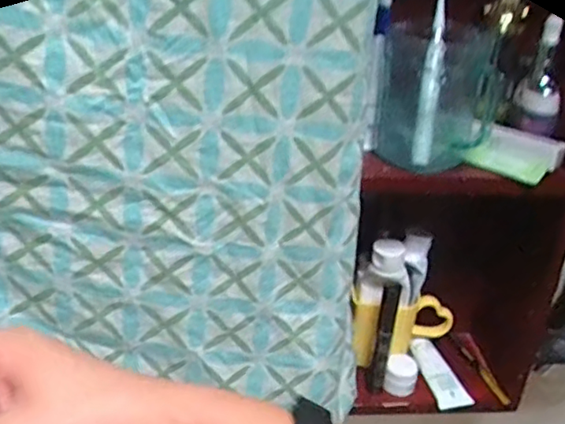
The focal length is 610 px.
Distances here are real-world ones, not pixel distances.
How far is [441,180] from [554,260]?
0.142 metres

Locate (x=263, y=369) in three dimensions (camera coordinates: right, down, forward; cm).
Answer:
(-1.6, 13.1, 50.6)

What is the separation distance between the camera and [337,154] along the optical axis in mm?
444

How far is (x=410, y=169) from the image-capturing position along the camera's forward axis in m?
0.535

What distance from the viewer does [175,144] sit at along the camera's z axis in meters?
0.426

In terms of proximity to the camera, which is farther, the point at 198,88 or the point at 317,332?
the point at 317,332

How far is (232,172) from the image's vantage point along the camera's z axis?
43.8 cm

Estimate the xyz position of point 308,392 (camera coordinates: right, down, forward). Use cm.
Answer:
(2.2, 15.4, 51.8)

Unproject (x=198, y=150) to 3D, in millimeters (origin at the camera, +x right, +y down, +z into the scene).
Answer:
(-60, -43, 430)

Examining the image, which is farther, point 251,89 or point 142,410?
point 251,89

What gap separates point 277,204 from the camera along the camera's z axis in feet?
1.484

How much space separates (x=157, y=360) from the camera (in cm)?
50.1

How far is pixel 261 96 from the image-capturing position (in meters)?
0.417

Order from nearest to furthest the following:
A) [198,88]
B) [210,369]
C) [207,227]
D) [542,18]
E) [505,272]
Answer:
1. [198,88]
2. [207,227]
3. [210,369]
4. [542,18]
5. [505,272]

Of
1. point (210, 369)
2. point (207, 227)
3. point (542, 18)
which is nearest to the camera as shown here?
point (207, 227)

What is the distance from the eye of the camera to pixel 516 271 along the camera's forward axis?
662 mm

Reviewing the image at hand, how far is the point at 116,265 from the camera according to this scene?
0.465 meters

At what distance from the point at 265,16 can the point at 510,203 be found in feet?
1.091

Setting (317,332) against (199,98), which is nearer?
(199,98)

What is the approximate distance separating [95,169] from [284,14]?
169 mm

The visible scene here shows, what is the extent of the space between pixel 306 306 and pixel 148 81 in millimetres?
215

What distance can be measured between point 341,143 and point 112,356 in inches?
10.08

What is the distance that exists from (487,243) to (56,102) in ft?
1.550
